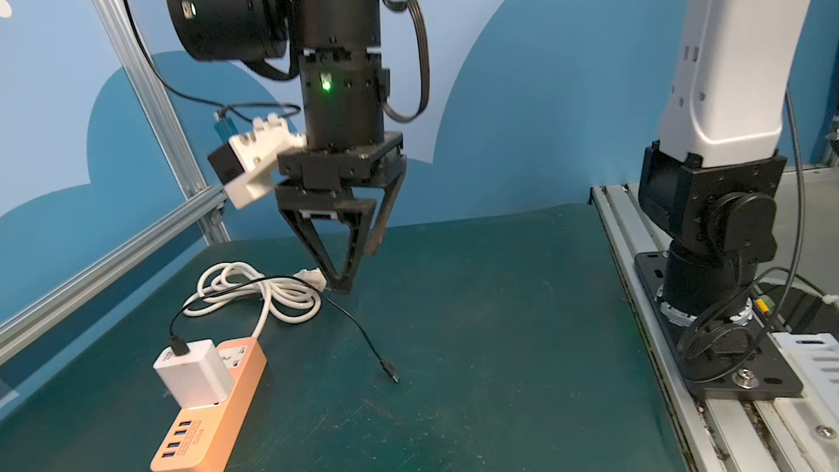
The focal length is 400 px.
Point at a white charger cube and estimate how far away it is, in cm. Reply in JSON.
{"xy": [198, 378], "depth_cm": 35.3}
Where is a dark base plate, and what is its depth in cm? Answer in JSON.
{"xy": [779, 383], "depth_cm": 29.4}
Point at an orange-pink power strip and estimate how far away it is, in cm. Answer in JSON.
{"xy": [193, 453], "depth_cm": 32.5}
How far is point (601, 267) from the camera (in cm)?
45.9
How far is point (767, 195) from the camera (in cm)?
28.6
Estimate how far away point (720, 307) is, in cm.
32.4
